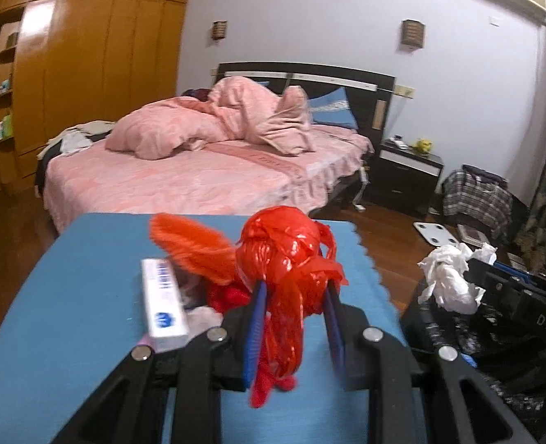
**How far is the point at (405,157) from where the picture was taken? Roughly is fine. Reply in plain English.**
The point at (405,157) lies at roughly 64 in from the camera.

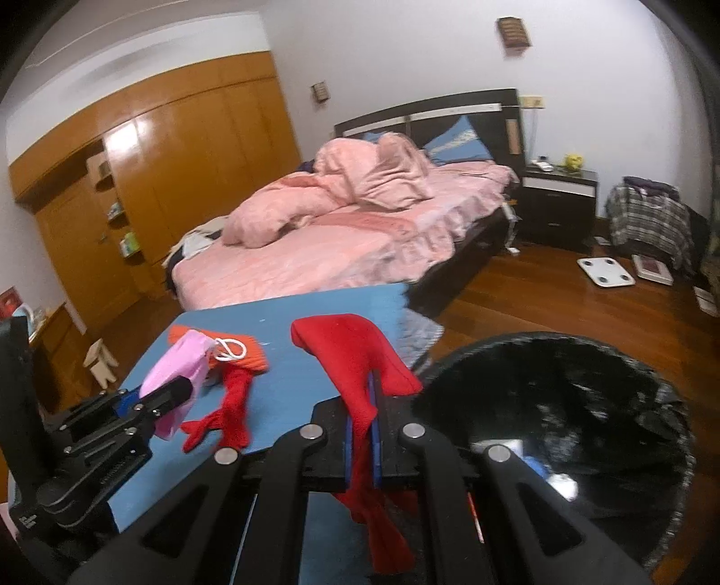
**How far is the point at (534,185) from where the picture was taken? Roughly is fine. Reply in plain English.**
The point at (534,185) lies at roughly 52 in from the camera.

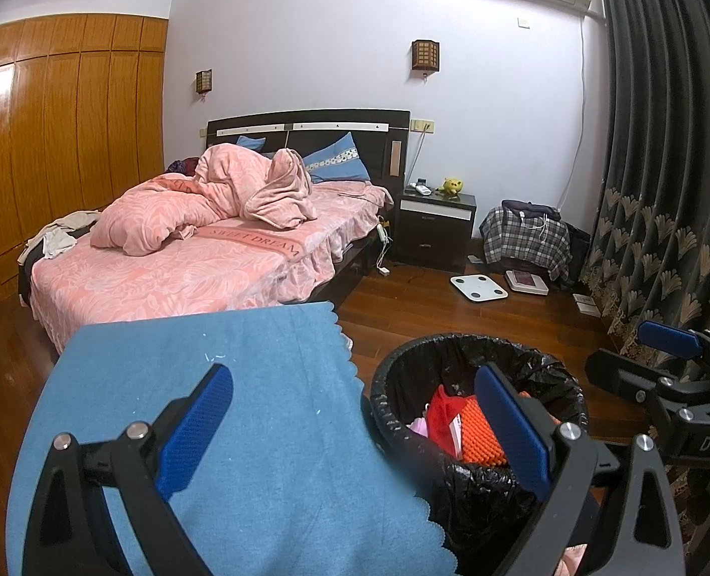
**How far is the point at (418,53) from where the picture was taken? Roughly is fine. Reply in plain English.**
The point at (418,53) lies at roughly 67 in from the camera.

